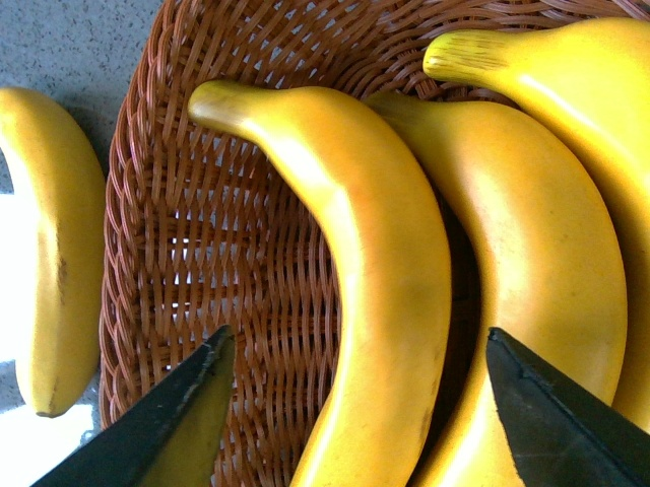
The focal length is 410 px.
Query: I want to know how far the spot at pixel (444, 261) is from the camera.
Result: The spot at pixel (444, 261) sits about 11.7 cm away.
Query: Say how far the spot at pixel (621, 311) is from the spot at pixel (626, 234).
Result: Estimated: 2.2 cm.
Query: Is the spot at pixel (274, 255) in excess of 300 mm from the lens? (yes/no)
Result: no
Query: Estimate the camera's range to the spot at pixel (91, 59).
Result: Roughly 23.8 cm from the viewpoint.
